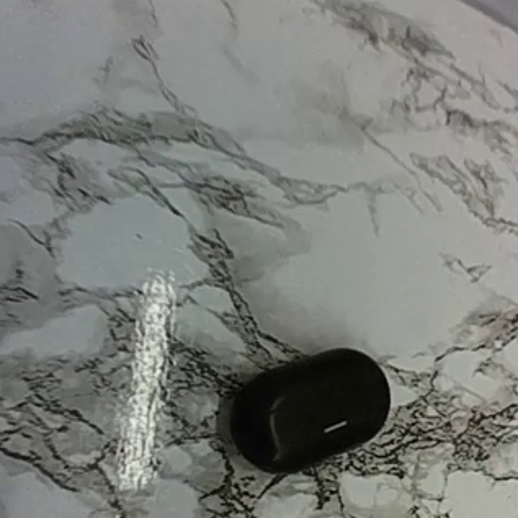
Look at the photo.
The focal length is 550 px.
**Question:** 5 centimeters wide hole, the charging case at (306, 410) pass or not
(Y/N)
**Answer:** Y

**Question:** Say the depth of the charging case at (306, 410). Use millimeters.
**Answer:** 195 millimeters

